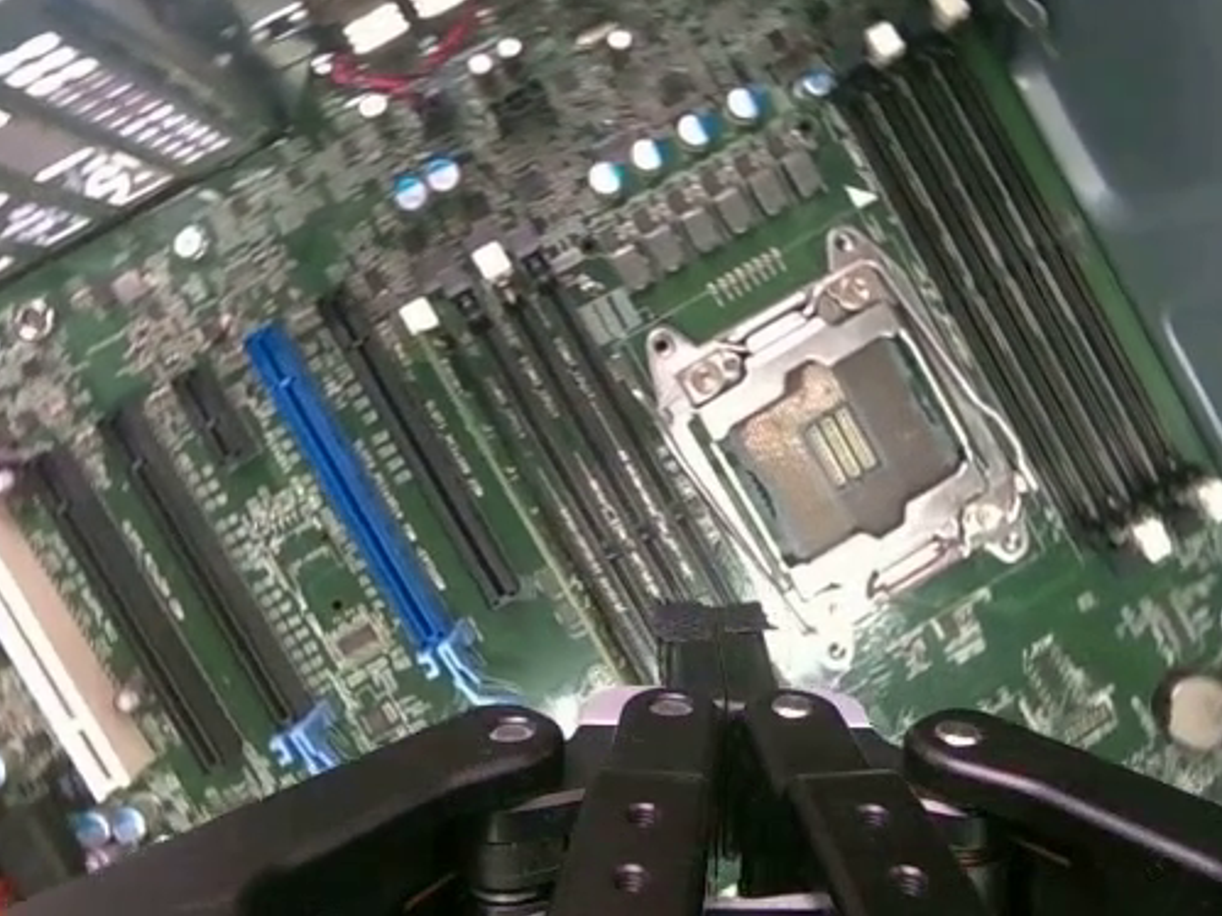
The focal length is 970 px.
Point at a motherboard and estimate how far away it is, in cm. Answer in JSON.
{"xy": [708, 295], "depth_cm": 25.8}
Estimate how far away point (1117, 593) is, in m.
0.268
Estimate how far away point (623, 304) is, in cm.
25.6
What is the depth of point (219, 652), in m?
0.246
